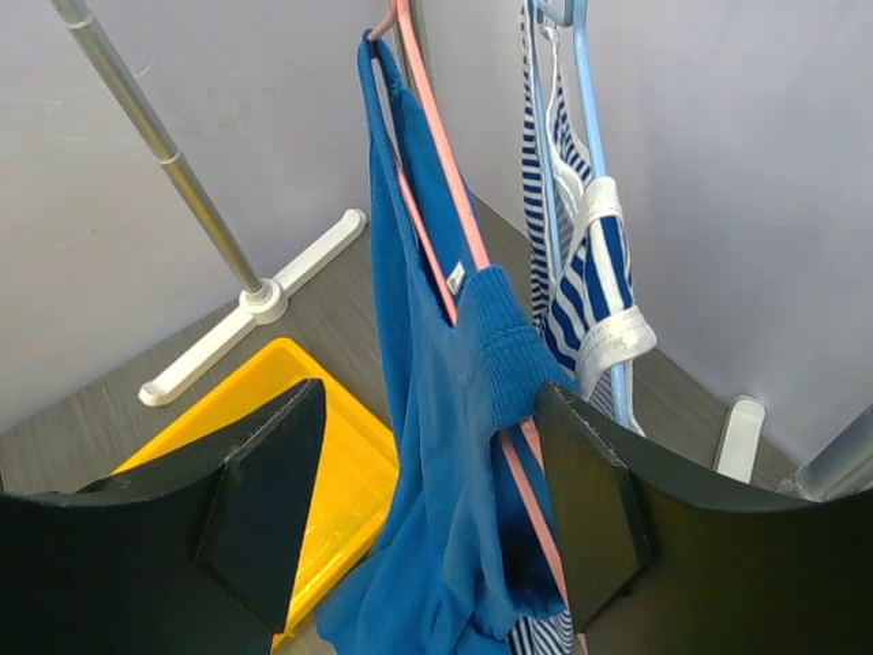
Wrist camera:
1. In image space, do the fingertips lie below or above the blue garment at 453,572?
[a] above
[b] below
[a] above
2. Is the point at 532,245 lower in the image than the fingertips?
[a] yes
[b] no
[b] no
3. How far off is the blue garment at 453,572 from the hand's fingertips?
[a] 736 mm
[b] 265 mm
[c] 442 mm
[b] 265 mm
